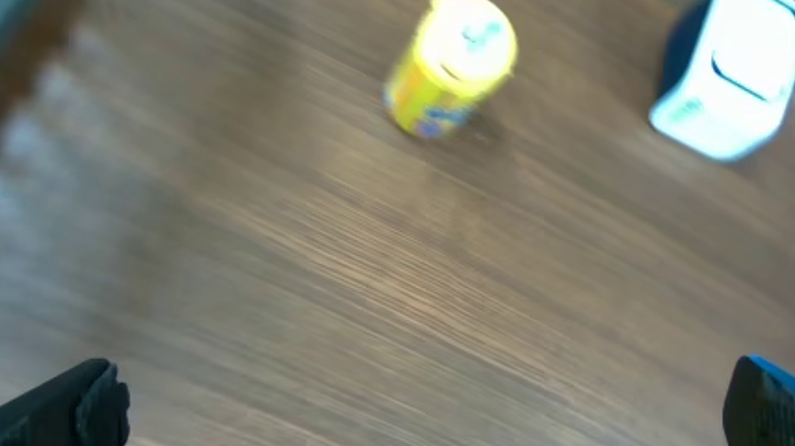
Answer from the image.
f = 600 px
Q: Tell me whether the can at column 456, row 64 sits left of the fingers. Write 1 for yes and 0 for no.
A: 0
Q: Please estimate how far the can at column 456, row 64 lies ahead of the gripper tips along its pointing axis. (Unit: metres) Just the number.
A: 0.263
